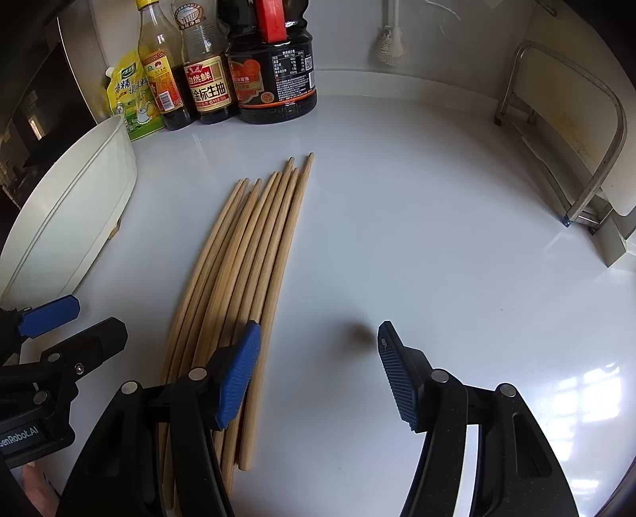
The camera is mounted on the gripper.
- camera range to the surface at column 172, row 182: 209 mm
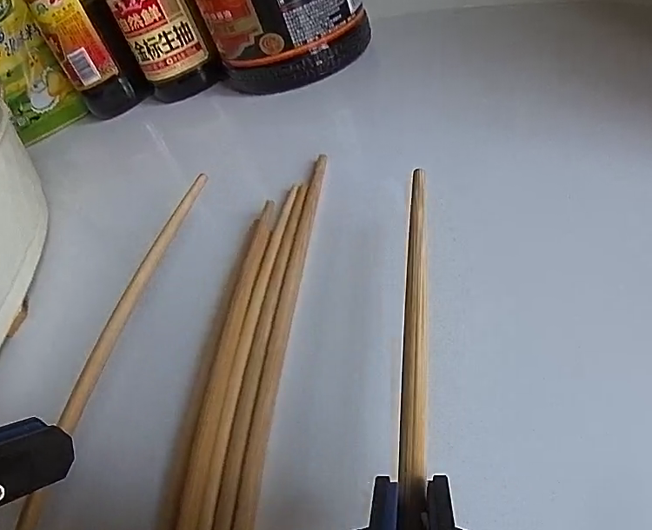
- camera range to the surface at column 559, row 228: 199 mm
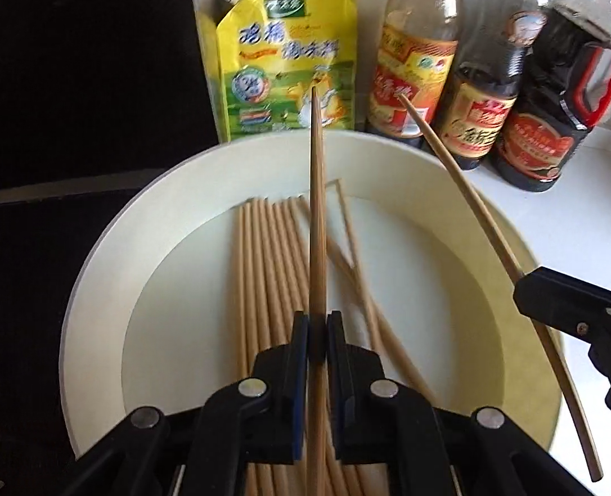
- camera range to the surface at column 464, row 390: 198 mm
